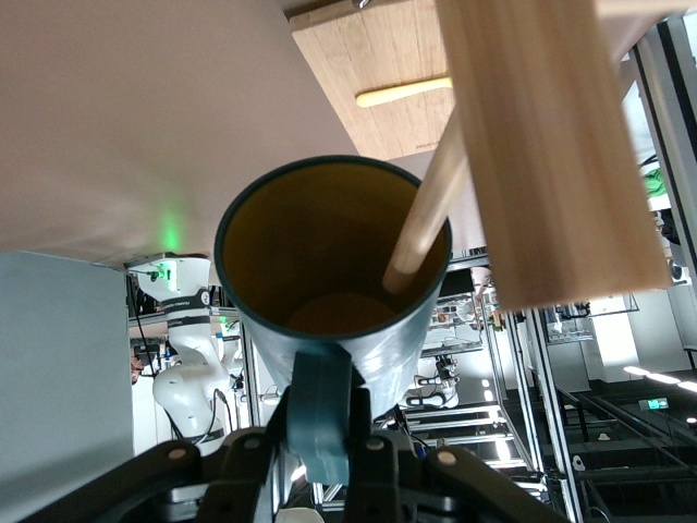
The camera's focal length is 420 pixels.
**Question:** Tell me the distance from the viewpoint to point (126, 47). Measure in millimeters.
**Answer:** 381 millimeters

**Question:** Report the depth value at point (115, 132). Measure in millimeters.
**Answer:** 512 millimeters

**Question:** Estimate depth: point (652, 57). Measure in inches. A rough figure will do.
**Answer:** 18 inches

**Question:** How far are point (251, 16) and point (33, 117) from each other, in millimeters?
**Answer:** 282 millimeters

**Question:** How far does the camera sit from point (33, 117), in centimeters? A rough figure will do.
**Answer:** 46 centimeters

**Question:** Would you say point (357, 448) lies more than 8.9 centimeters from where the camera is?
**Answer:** yes

